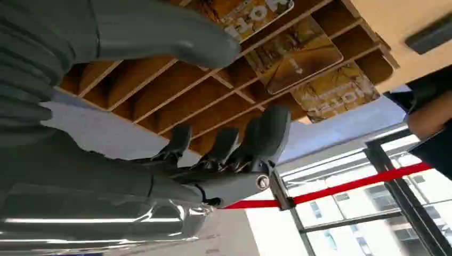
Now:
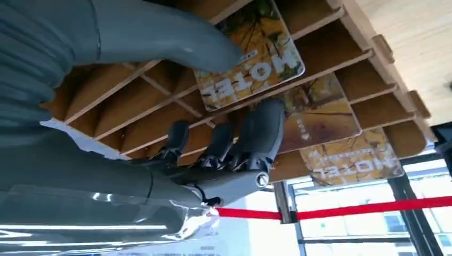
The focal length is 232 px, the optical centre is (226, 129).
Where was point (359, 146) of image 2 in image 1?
[341, 82]
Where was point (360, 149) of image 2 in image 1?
[342, 84]
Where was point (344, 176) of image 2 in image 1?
[335, 108]
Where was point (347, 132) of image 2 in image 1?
[332, 59]
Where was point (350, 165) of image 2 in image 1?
[338, 99]
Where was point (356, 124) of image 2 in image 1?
[338, 51]
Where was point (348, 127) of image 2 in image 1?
[332, 56]
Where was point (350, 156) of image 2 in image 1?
[337, 91]
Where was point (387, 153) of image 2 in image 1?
[365, 83]
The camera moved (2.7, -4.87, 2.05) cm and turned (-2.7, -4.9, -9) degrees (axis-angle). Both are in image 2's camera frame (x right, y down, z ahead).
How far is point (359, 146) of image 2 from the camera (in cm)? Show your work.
Match in image 1: (341, 82)
Lens distortion: small
Corrected for the turn = (341, 82) rotated by (2.7, 4.9, 9) degrees = (375, 89)
Parallax in y = 89 - 146 = -57 px
Pixels from centre = 89 - 129 = -40 px
Depth = (focal length * move down - pixels from centre * move ahead) / parallax = (232 * (-4.87) - (-40) * 2.05) / (-57) = (-1129.84 - (-82)) / (-57) = -1047.84 / (-57) = 18.4 cm
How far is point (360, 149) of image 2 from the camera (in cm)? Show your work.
Match in image 1: (342, 84)
Lens distortion: small
Corrected for the turn = (342, 84) rotated by (2.7, 4.9, 9) degrees = (376, 92)
Parallax in y = 92 - 149 = -57 px
Pixels from centre = 92 - 129 = -37 px
Depth = (focal length * move down - pixels from centre * move ahead) / parallax = (232 * (-4.87) - (-37) * 2.05) / (-57) = (-1129.84 - (-75.85)) / (-57) = -1053.99 / (-57) = 18.5 cm
